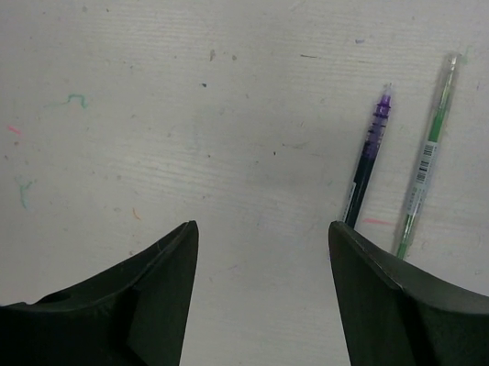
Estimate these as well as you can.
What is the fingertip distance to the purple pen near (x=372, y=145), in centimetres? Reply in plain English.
From the fingertips, the distance to the purple pen near (x=372, y=145) comes to 10.8 cm.
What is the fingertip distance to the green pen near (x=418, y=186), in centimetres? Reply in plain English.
From the fingertips, the distance to the green pen near (x=418, y=186) comes to 12.3 cm.
